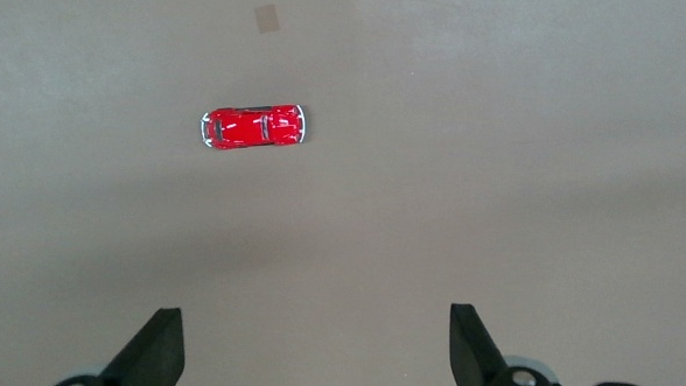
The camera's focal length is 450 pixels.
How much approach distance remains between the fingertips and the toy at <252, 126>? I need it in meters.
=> 0.343 meters
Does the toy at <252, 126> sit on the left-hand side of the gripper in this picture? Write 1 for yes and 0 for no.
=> 1
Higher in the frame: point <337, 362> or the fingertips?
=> the fingertips
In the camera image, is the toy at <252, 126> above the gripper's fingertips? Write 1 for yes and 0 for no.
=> 1
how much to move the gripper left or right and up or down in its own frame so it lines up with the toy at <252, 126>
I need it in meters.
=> 0.096 meters to the left, then 0.052 meters up
